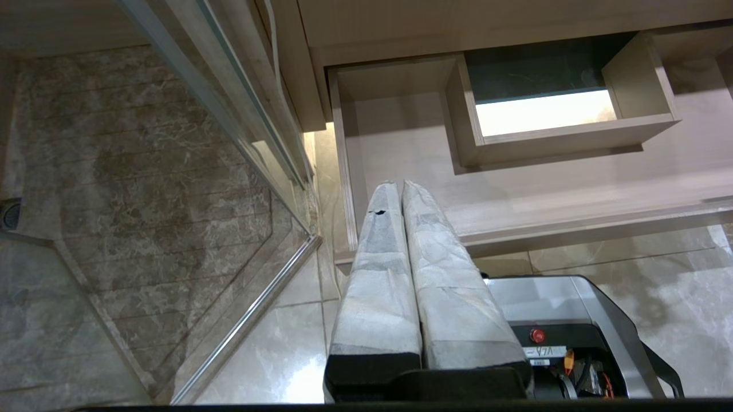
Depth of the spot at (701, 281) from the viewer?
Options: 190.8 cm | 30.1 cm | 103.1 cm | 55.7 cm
103.1 cm
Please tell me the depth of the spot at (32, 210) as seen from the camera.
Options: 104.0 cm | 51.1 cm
104.0 cm
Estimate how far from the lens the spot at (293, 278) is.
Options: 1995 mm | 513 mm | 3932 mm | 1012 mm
1012 mm
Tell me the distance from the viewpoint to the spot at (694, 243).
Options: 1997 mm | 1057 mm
1057 mm
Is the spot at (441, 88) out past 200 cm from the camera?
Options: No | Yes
No
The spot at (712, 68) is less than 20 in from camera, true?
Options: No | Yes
No
